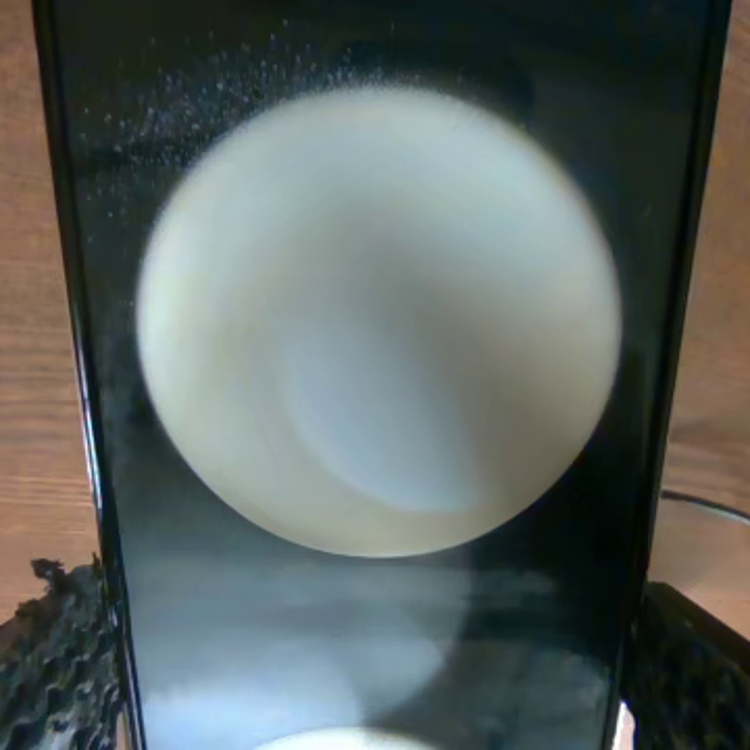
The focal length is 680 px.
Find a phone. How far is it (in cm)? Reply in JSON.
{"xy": [453, 648], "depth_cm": 9.0}
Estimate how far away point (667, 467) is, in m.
0.314
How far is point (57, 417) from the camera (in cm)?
20.1
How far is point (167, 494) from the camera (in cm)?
8.1
